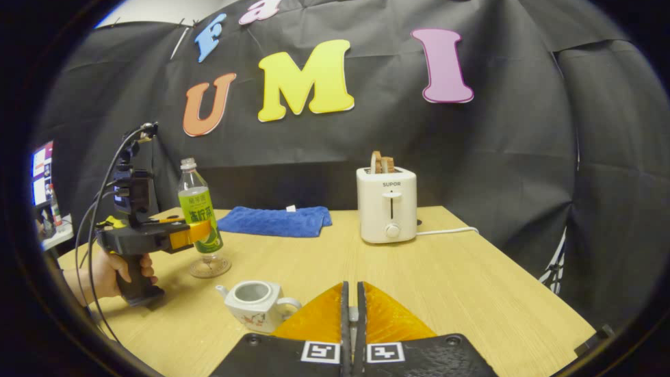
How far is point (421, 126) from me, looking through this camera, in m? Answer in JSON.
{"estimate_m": 0.621}

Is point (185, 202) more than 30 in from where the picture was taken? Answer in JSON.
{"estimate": false}

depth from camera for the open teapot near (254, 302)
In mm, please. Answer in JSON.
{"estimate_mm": 197}

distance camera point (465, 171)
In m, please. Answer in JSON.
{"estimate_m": 0.622}

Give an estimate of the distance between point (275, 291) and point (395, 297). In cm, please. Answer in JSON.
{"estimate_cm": 16.8}

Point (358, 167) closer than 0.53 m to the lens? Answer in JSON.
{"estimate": false}

